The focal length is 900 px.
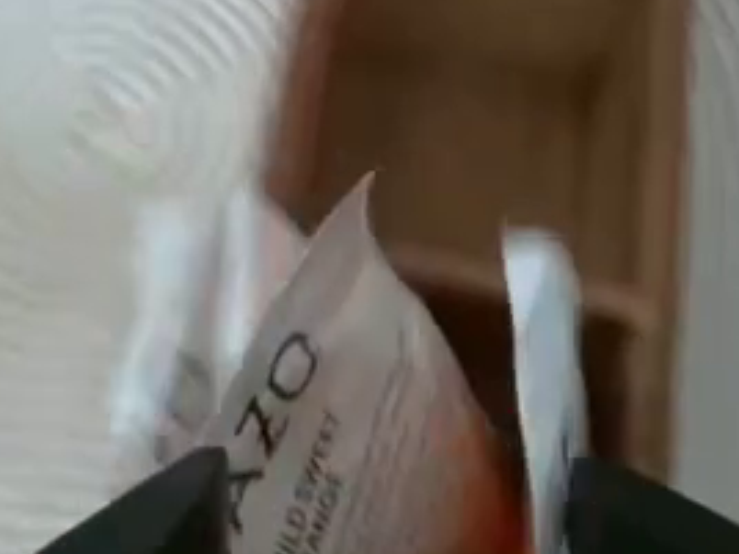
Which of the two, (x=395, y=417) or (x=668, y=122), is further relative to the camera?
(x=668, y=122)

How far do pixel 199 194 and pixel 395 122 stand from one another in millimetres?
50

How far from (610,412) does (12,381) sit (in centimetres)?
12.6

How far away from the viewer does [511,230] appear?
0.21m

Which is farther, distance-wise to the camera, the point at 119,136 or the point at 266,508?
the point at 119,136

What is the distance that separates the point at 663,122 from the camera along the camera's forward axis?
0.17 metres

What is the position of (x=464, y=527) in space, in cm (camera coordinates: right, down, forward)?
(1.4, 3.7, 12.8)

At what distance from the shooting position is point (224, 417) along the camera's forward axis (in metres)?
0.11

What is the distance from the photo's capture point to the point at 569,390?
11.4 cm

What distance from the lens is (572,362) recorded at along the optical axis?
116mm

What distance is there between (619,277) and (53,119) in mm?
138

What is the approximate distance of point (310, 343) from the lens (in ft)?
0.39

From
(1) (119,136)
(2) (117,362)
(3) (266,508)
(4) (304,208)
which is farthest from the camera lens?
(1) (119,136)

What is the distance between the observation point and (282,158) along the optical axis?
0.17 metres

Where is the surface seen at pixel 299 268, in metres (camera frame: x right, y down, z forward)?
(-0.010, -0.001, 0.121)

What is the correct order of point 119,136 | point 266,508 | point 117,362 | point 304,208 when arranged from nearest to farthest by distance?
point 266,508 → point 304,208 → point 117,362 → point 119,136

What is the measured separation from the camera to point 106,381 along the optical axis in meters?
0.19

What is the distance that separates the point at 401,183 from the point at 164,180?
5.6 centimetres

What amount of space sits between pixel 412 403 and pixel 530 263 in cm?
2.6

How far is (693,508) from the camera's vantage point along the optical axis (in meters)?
0.09

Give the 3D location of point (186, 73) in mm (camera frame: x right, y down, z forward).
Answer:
(-46, -51, 225)

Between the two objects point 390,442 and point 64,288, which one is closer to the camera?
point 390,442

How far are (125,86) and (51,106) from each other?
19mm
